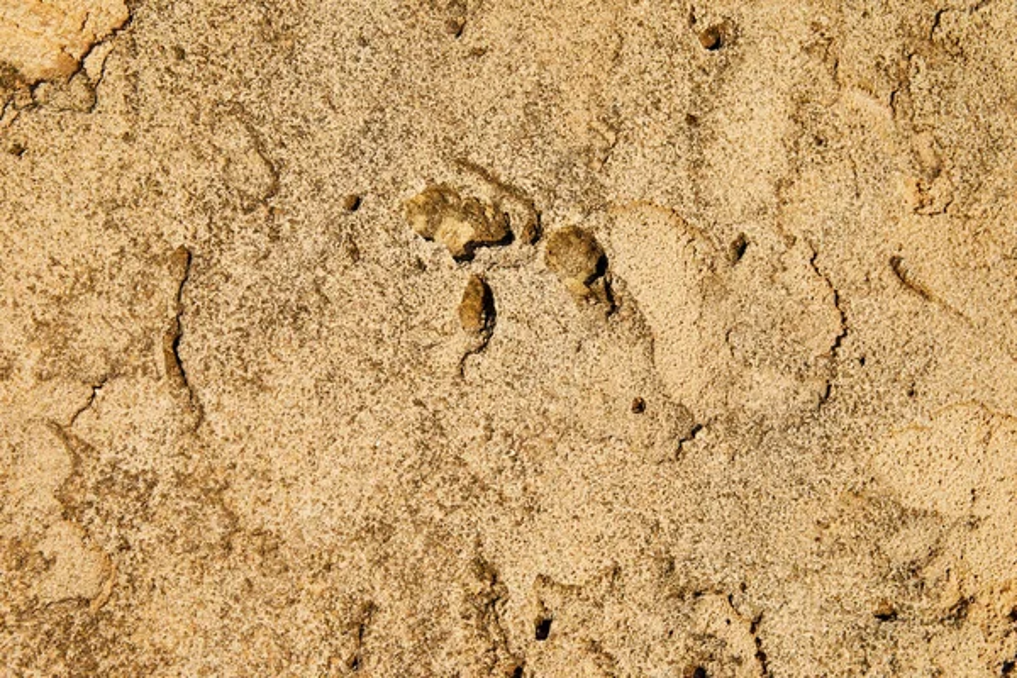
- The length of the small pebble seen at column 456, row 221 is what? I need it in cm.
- Roughly 2.4 centimetres
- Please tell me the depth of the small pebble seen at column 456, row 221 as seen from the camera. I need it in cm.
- Roughly 30.0 centimetres
